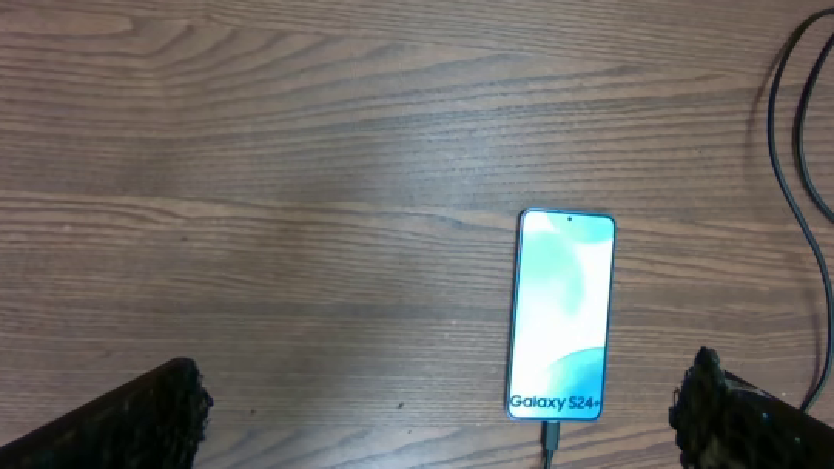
> Can you estimate how wide the phone actually is in cm? A rough figure will do.
7 centimetres
> Report the longest visible dimension of the phone. (in cm) A rough figure will do.
16 centimetres
> Estimate how far from the lens the phone is. (in cm) A rough figure will do.
38 centimetres
